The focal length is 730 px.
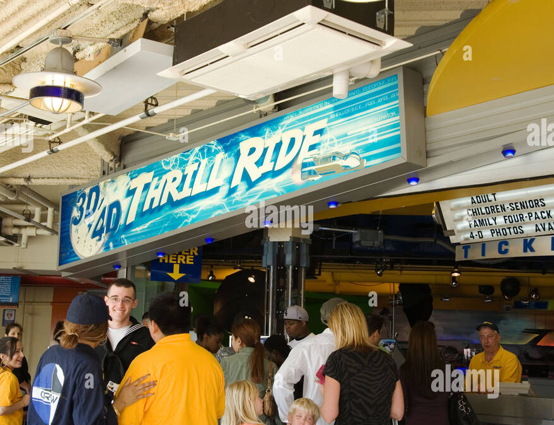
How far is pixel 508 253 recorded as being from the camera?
7.74 metres

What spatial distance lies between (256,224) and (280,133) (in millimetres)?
921

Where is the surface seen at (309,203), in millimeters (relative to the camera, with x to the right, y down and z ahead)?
(291, -80, 6510)

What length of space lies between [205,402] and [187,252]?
24.8ft

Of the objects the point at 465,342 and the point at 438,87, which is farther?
the point at 465,342

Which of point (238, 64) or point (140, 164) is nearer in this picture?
point (238, 64)

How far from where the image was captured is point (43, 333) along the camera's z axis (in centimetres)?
1743

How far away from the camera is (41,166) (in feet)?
32.1

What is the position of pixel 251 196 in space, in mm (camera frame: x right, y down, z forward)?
(-234, -147, 6804)

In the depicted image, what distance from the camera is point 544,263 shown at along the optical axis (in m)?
13.5

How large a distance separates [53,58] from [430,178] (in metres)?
2.99

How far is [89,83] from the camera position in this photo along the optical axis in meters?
4.87

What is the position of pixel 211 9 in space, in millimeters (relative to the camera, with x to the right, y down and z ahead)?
(-408, -1262, 4621)

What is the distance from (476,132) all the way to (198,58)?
2108 mm

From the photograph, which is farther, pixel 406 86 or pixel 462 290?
pixel 462 290

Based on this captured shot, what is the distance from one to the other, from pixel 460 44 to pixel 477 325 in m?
13.6

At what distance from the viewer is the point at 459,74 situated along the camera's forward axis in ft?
16.5

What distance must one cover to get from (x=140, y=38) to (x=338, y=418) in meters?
3.02

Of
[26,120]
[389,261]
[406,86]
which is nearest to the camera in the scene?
[406,86]

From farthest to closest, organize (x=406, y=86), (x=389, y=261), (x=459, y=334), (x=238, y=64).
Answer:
(x=459, y=334) > (x=389, y=261) > (x=406, y=86) > (x=238, y=64)

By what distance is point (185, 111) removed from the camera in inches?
307

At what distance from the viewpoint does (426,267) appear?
15242mm

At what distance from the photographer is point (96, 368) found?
330cm
